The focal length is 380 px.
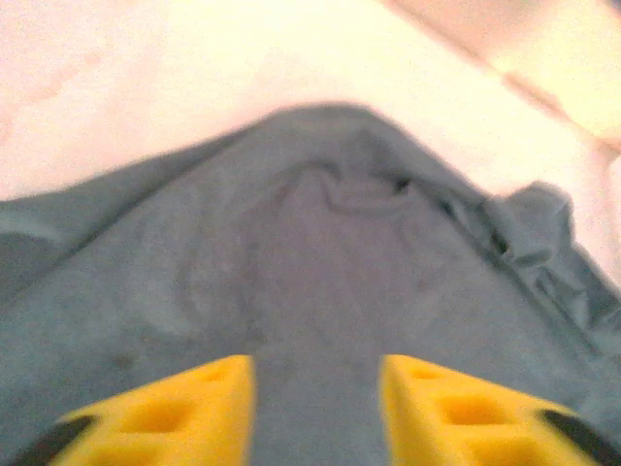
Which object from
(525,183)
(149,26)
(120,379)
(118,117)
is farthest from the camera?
(525,183)

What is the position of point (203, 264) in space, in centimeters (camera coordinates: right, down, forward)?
(-6.5, 1.9, 23.2)

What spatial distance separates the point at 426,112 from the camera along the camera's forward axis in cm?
38.5

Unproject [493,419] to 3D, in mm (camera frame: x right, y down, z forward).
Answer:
(33, 34, 69)

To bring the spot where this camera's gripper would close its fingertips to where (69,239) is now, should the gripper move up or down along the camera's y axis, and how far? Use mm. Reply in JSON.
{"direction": "up", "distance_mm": 31}

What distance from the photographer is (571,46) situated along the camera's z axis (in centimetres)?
43.1

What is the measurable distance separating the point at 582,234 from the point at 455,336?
0.915ft

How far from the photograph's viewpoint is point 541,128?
1.624 feet

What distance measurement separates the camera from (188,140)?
0.823ft

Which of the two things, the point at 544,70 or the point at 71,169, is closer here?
the point at 71,169

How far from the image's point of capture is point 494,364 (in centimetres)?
32.8

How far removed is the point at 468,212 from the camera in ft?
1.213

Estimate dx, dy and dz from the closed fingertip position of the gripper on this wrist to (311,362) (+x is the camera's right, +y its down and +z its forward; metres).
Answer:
(-0.001, 0.049, 0.154)

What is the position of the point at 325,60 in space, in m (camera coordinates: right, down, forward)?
(0.013, -0.151, 0.335)

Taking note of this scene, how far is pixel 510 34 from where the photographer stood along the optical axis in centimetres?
42.7

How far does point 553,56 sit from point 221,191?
0.435m

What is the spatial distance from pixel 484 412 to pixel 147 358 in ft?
0.595

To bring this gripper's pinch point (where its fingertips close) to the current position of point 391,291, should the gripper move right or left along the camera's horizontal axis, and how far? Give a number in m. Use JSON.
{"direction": "right", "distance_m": 0.061}

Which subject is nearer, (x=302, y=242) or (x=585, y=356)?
(x=302, y=242)

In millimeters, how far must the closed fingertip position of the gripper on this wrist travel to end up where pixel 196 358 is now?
143

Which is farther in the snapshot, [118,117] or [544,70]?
[544,70]

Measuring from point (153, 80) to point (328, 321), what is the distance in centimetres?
20.0

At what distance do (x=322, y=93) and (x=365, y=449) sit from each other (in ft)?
0.889

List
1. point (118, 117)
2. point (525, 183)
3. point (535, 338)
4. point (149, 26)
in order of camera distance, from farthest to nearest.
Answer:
point (525, 183), point (535, 338), point (149, 26), point (118, 117)

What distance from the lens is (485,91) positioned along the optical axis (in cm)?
45.2

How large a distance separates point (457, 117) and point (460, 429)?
0.404 metres

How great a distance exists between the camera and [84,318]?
19.4cm
